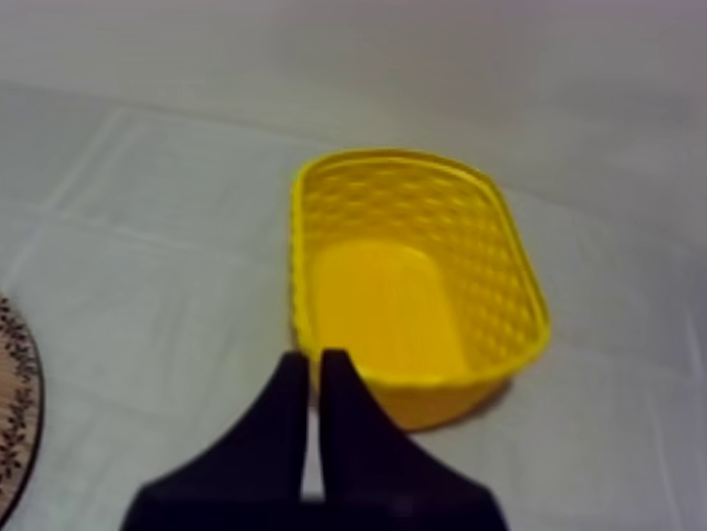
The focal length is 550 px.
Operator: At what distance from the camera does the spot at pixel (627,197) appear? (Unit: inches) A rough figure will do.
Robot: About 23 in.
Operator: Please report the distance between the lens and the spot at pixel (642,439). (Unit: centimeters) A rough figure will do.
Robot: About 42 cm.
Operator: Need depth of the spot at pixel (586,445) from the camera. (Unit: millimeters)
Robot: About 416 mm.
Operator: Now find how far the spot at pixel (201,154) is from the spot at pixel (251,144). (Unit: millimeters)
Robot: About 57 mm.
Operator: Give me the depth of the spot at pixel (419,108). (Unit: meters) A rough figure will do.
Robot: About 0.56 m.
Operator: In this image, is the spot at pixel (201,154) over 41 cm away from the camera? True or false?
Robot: True.
